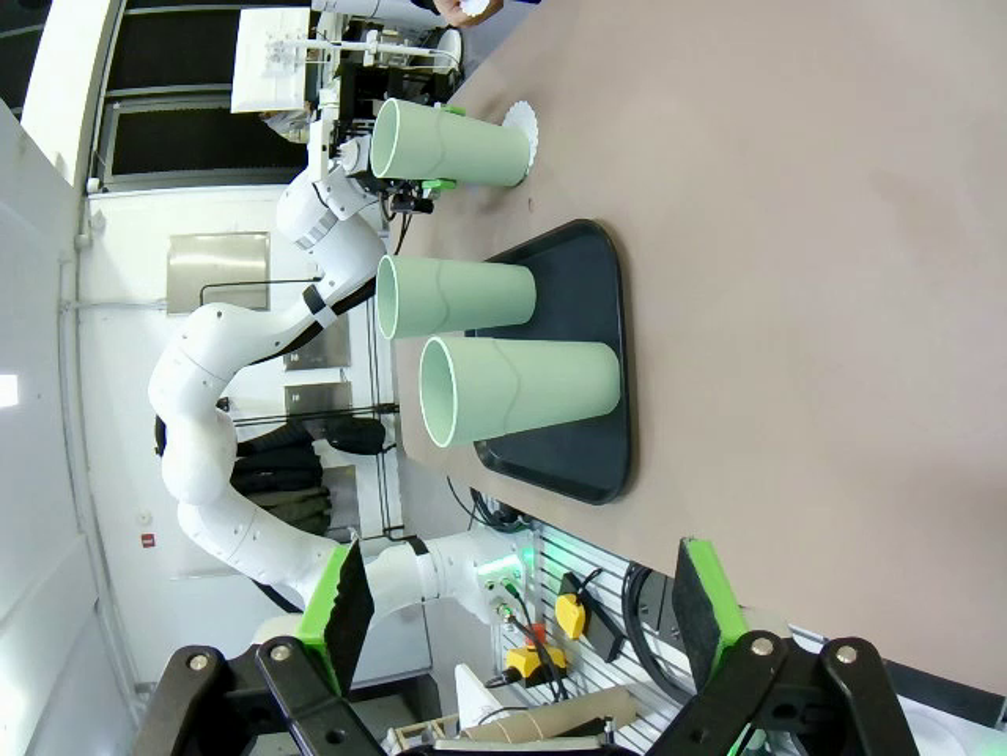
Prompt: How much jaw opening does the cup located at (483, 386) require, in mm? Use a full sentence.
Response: The width across the cup located at (483, 386) works out to 71 millimeters.

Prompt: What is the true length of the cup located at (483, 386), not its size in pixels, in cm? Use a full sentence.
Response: The maximum extent of the cup located at (483, 386) is roughly 17.1 centimeters.

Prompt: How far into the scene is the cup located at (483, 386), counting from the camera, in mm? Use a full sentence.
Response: In camera coordinates, the cup located at (483, 386) has a depth of 416 millimeters.

